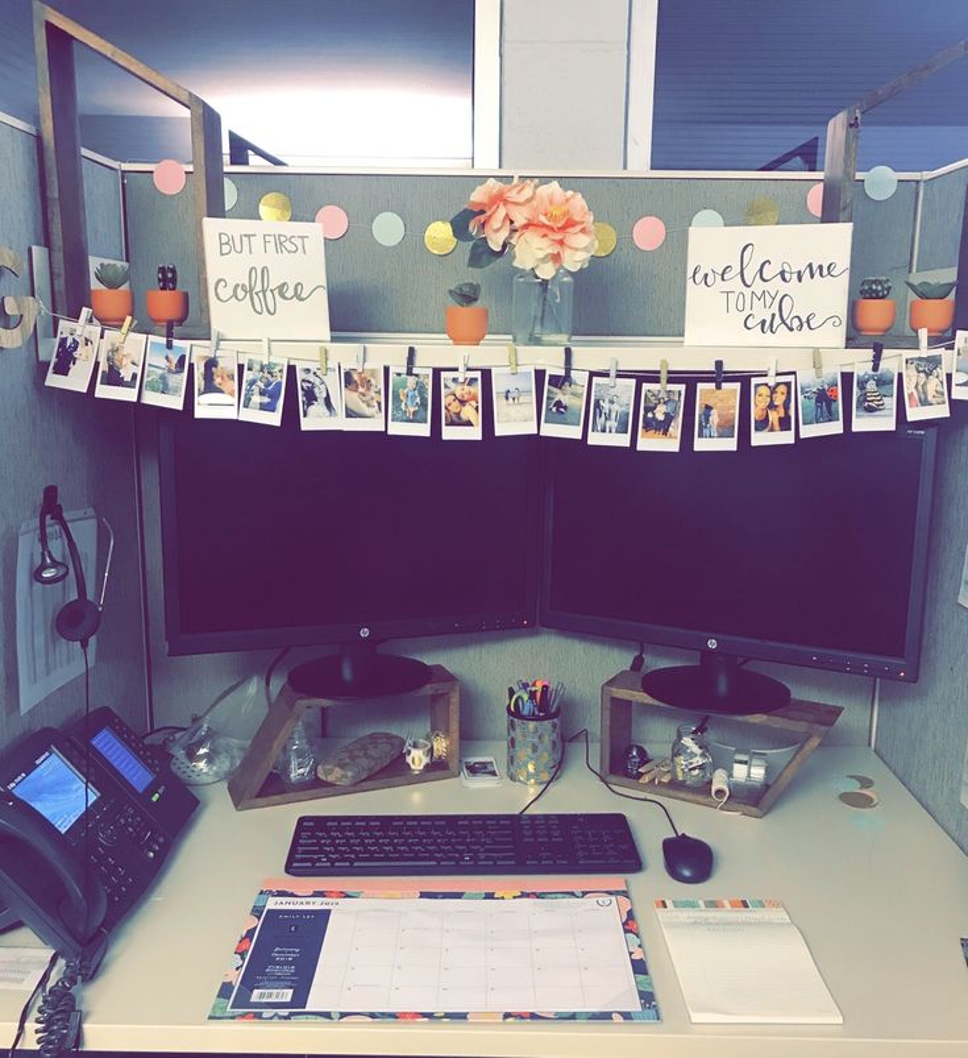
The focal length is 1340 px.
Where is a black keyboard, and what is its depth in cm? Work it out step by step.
Position in the image: (462, 843)
Edge pixels: (291, 846), (634, 843)
Apparent span = sqrt((634 - 291)**2 + (846 - 843)**2) = 343 px
True span ~ 41.9 cm
Depth = focal length * true span / apparent span = 1340 * 41.9 / 343 = 163.7 cm
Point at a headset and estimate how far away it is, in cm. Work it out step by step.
Position in the image: (58, 571)
Edge pixels: (48, 485), (86, 646)
Apparent span = sqrt((86 - 48)**2 + (646 - 485)**2) = 165 px
True span ~ 20.2 cm
Depth = focal length * true span / apparent span = 1340 * 20.2 / 165 = 164.0 cm
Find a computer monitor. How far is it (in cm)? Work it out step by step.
Position in the image: (744, 557)
Edge pixels: (547, 557), (926, 557)
Apparent span = 926 - 547 = 379 px
True span ~ 50.3 cm
Depth = focal length * true span / apparent span = 1340 * 50.3 / 379 = 177.8 cm
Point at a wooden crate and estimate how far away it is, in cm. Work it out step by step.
Position in the image: (751, 797)
Edge pixels: (603, 734), (811, 750)
Apparent span = sqrt((811 - 603)**2 + (750 - 734)**2) = 209 px
True span ~ 28.0 cm
Depth = focal length * true span / apparent span = 1340 * 28.0 / 209 = 179.5 cm
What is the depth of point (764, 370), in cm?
168.5
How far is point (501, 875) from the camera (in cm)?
160.5
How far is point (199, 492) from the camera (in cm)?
173.7
